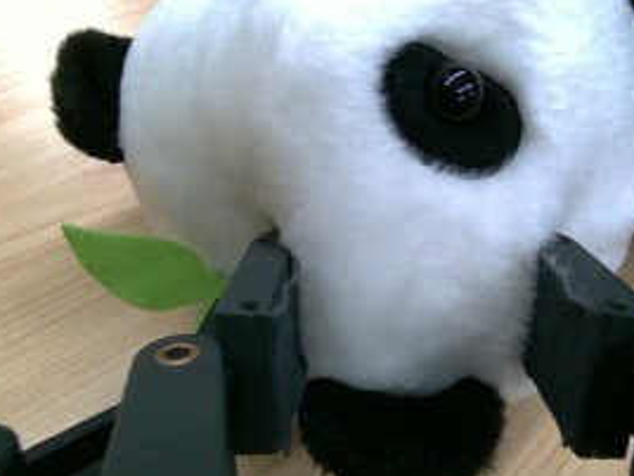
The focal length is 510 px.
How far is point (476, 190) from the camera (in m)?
0.098
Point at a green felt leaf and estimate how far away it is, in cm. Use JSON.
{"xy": [152, 273], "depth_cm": 14.3}
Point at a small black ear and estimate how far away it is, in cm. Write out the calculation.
Location: (91, 50)
Edge pixels: (83, 150), (93, 30)
Span in the image = sqrt((93 - 83)^2 + (150 - 30)^2) = 120 px
Real span: about 3.2 cm
Distance = focal length * real span / span in the image = 510 * 3.2 / 120 = 13.6 cm
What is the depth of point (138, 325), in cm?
15.1
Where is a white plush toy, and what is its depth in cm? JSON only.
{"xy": [424, 121], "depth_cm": 9.6}
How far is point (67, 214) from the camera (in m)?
0.166
